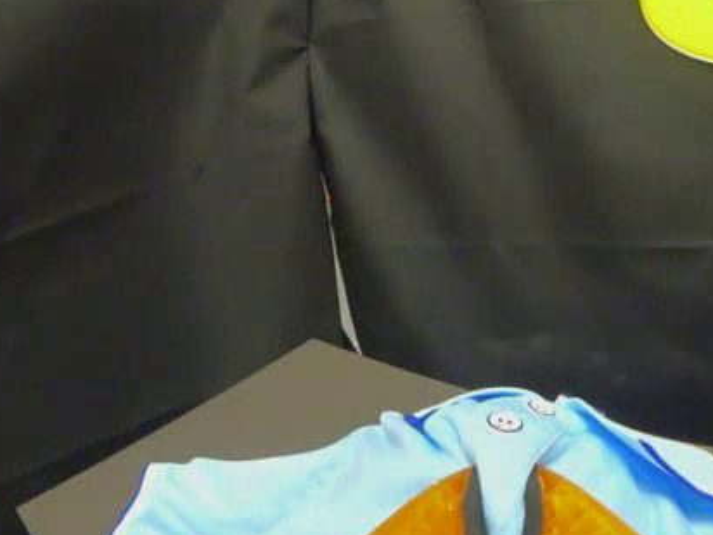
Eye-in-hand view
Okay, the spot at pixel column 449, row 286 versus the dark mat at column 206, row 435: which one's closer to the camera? dark mat at column 206, row 435
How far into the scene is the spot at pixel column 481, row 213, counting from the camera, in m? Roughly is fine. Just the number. 0.82
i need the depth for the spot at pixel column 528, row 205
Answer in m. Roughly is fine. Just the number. 0.79
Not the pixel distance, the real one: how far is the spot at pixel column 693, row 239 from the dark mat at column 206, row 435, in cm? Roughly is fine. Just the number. 66
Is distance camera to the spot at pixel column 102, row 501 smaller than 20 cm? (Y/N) N
